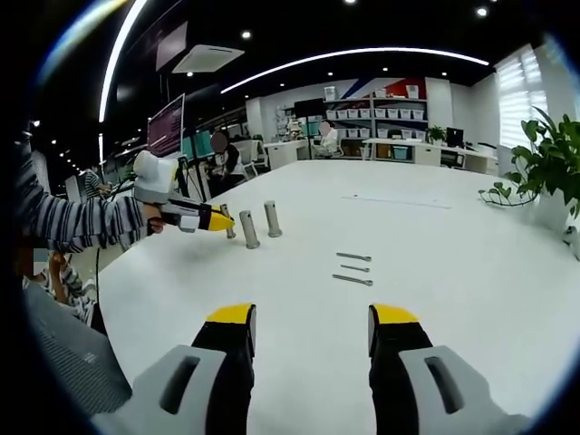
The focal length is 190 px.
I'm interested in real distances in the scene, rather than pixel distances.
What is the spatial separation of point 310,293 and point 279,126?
20.566 feet

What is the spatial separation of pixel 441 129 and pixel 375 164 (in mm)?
2820

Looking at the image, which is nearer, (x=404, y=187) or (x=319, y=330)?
(x=319, y=330)

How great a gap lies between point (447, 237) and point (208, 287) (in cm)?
40.4

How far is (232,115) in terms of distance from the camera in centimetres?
541.1

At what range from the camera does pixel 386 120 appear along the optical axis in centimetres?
422.7

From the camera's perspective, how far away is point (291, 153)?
3549 mm

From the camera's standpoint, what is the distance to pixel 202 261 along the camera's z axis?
0.975 feet

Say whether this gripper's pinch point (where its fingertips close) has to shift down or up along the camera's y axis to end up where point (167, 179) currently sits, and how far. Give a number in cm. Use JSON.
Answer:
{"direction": "up", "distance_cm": 12.3}

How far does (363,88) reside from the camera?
4.346m

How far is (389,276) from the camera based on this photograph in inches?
8.87

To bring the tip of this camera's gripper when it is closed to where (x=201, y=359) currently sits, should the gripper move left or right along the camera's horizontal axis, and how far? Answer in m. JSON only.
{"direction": "left", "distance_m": 0.042}

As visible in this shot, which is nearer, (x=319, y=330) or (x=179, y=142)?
(x=319, y=330)

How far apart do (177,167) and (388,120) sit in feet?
17.456

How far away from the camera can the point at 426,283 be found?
200 millimetres

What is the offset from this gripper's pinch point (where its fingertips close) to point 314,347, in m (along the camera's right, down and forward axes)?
(0.008, 0.058, 0.028)

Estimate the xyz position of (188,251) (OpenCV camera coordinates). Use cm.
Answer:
(-22.9, 6.0, 33.1)

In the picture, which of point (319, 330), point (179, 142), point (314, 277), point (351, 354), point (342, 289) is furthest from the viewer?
point (179, 142)

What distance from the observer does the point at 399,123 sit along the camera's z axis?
408.8 cm

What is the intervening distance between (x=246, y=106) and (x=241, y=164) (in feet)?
15.448

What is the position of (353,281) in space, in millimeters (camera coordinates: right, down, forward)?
(65, 76, 229)

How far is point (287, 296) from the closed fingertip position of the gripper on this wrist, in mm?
100

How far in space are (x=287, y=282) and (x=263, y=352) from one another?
0.103m

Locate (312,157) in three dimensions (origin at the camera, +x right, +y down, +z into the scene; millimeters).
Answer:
(211, -1383, 3969)

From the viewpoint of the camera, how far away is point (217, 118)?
16.363ft

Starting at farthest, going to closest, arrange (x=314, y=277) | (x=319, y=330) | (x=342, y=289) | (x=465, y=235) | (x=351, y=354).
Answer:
(x=465, y=235) → (x=314, y=277) → (x=342, y=289) → (x=319, y=330) → (x=351, y=354)
